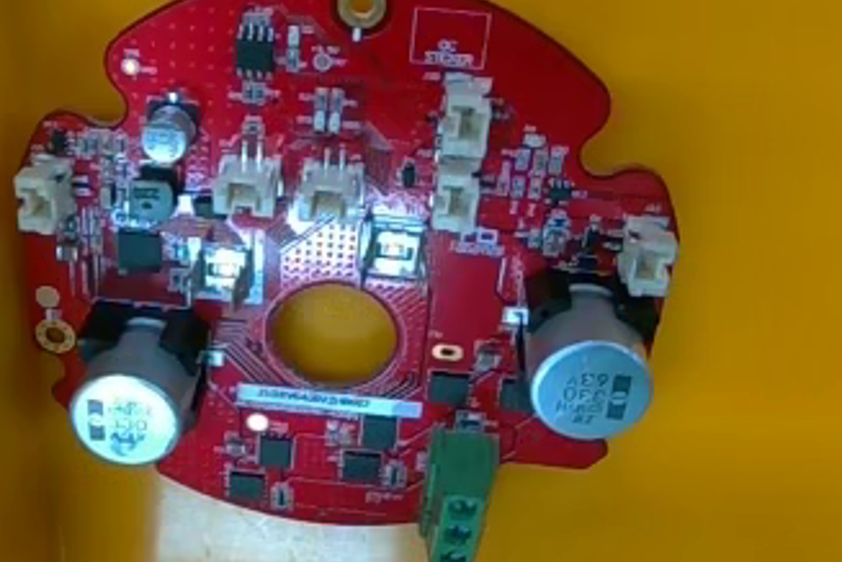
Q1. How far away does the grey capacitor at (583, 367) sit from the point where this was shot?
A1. It's about 0.13m away.

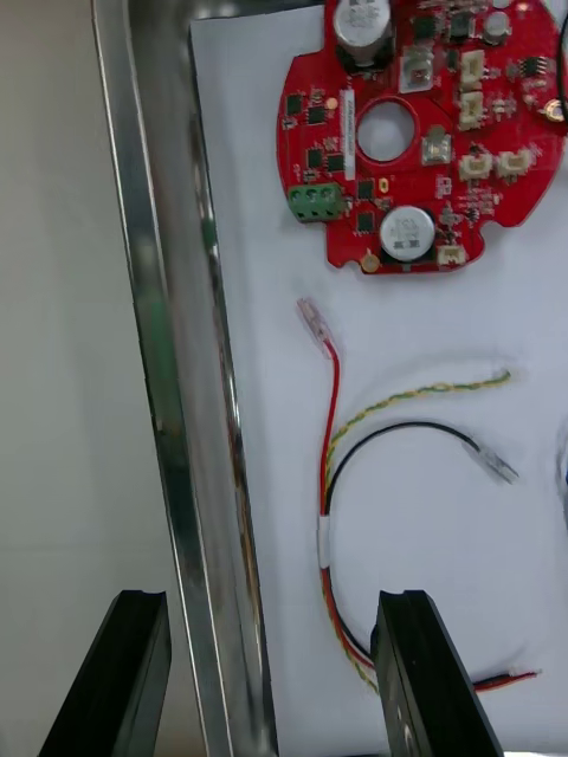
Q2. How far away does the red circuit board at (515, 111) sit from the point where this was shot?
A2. It's about 0.14m away.

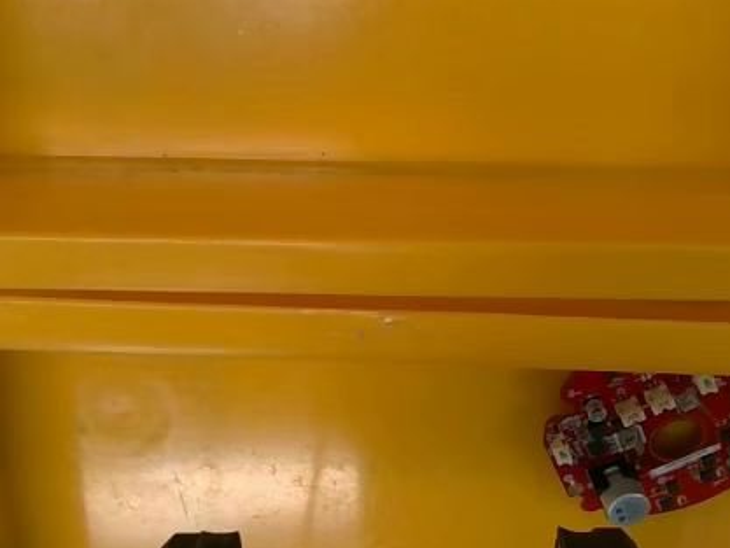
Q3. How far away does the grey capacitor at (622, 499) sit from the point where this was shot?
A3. It's about 0.24m away.

